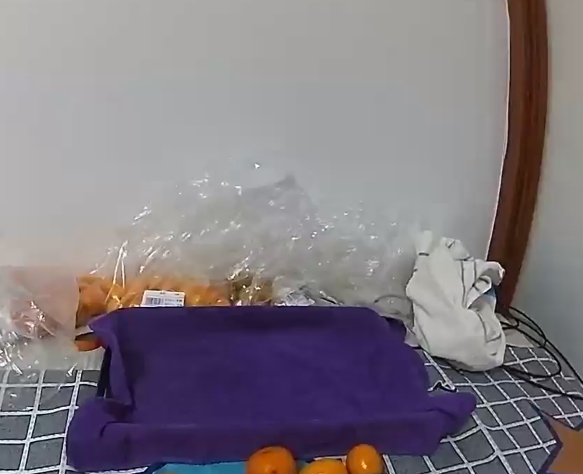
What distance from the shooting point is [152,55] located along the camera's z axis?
0.544m

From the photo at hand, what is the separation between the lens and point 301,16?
58.8 cm

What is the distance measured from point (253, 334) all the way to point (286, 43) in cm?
41.8

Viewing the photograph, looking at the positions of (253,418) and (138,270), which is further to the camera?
(138,270)

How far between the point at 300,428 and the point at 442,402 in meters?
0.153

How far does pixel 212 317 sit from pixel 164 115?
292 mm

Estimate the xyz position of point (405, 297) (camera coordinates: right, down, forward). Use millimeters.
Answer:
(180, 85, 659)

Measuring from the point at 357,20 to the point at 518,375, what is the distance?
553 millimetres

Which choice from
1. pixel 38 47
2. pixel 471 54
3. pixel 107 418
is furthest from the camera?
pixel 471 54

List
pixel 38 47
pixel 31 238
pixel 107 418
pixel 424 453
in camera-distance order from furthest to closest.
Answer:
pixel 31 238
pixel 38 47
pixel 424 453
pixel 107 418

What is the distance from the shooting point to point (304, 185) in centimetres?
66.8

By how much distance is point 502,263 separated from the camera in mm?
786

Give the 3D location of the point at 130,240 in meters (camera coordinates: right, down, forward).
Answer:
(-0.216, 0.000, 0.558)

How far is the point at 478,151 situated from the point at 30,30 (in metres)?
0.741

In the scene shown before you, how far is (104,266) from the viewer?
0.550 metres

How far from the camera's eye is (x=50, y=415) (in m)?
0.339

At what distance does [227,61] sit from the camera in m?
0.579

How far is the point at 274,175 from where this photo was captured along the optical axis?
649 mm

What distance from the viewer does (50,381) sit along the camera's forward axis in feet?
1.262

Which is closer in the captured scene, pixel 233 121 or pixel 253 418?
pixel 253 418

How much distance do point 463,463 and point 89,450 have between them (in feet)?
1.167

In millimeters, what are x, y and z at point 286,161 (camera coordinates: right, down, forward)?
(-3, -115, 649)

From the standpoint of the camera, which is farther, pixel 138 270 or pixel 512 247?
pixel 512 247
